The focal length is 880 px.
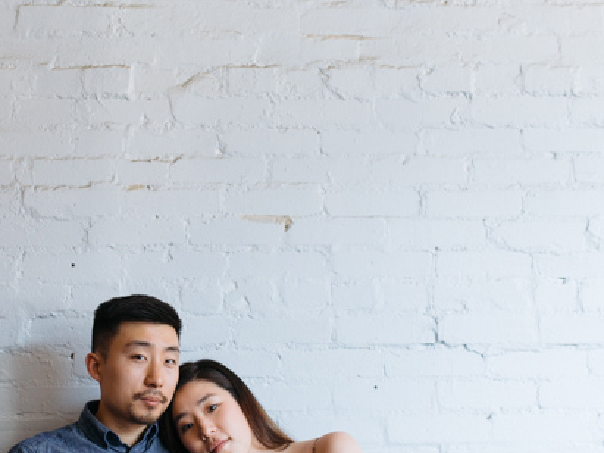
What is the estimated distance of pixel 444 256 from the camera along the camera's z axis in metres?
2.00

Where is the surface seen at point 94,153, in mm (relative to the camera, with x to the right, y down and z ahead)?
(-453, -161, 1897)

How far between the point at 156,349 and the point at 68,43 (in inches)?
29.2

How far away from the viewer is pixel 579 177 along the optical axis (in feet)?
6.83

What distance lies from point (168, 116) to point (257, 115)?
20 centimetres

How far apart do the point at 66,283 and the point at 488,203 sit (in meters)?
0.95

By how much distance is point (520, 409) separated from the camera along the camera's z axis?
6.47 feet

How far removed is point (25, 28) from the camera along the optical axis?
1921mm

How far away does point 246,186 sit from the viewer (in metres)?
1.94

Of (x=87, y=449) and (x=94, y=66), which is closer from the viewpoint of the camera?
(x=87, y=449)

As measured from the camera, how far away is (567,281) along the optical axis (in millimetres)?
2040

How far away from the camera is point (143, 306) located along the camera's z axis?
5.52 feet

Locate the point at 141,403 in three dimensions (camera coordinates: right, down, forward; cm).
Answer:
(-30, 33, 162)

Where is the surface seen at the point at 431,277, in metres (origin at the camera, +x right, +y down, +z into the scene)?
(0.28, 0.11, 1.99)

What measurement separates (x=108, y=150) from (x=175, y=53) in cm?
27

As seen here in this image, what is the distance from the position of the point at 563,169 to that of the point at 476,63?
1.01ft

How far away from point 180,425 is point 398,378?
20.8 inches

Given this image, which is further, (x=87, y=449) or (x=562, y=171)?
(x=562, y=171)

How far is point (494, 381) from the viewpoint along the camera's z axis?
1973 millimetres

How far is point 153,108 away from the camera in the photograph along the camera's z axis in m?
1.94
